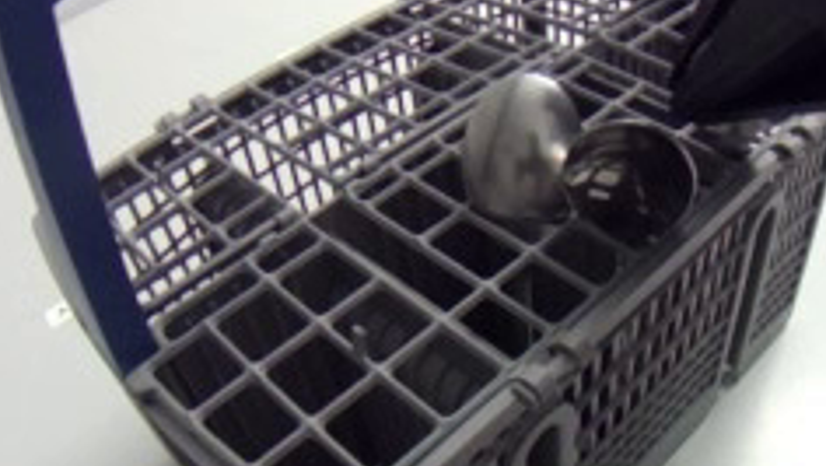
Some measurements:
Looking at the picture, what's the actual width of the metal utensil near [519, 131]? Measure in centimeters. 2.2
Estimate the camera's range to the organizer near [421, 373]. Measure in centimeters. 16.1
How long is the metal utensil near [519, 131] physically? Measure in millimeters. 33
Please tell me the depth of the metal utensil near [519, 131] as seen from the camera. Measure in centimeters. 17.1
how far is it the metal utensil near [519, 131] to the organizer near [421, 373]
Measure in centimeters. 5.7
